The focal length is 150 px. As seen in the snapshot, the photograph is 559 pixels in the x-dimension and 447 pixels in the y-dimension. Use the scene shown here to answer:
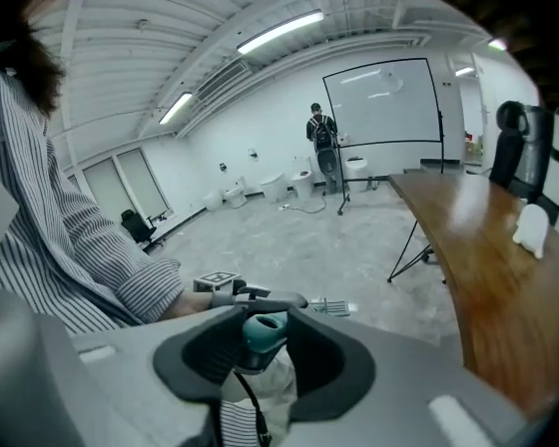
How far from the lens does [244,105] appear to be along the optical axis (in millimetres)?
3107

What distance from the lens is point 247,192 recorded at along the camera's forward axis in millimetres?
4272

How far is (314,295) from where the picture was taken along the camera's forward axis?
3.430 feet

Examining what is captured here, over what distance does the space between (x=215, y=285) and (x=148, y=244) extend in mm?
3966

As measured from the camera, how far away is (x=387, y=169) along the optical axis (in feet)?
8.665

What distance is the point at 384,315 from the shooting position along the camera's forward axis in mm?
752

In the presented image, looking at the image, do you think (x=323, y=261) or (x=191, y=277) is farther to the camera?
(x=191, y=277)

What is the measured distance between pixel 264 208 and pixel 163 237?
2.727 meters

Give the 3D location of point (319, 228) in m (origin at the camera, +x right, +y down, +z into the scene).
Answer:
(0.500, 0.065, 1.841)

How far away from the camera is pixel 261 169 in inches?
149.09

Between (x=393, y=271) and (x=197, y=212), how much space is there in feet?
15.963

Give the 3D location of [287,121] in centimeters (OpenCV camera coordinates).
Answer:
(21.6, -223.7, 298.2)

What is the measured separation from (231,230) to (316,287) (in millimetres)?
1881

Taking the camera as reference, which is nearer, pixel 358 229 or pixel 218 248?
pixel 358 229

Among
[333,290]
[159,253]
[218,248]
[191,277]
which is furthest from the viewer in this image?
[159,253]

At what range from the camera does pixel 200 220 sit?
3790mm

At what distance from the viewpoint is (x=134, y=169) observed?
115.13 inches

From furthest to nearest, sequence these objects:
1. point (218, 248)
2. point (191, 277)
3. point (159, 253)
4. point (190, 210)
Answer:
point (190, 210) > point (159, 253) > point (218, 248) > point (191, 277)

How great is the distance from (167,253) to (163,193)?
7.260ft

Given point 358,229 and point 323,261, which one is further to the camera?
point 358,229

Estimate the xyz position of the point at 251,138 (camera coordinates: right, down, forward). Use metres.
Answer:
(-0.677, -2.145, 3.472)

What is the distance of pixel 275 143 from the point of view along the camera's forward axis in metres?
3.326

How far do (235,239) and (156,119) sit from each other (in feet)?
11.690
